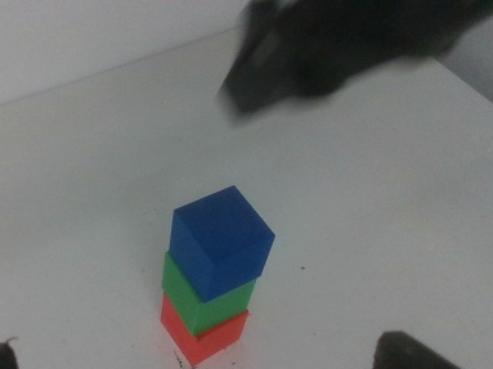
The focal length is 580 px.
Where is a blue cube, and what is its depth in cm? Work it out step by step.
Position in the image: (222, 239)
Opposite edges: (193, 202), (248, 282)
Span in pixels = √((248 − 193)² + (282 − 202)²) = 97 px
True span ≈ 6.9 cm
Distance = focal length × true span / span in pixels = 580 × 6.9 / 97 = 41.3 cm
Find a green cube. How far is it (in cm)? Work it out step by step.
Position in the image: (201, 314)
Opposite edges: (162, 287), (240, 313)
Span in pixels = √((240 − 162)² + (313 − 287)²) = 82 px
True span ≈ 6.4 cm
Distance = focal length × true span / span in pixels = 580 × 6.4 / 82 = 45.3 cm
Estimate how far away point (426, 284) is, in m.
0.543
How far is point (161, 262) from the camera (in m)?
0.541
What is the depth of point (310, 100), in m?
0.247
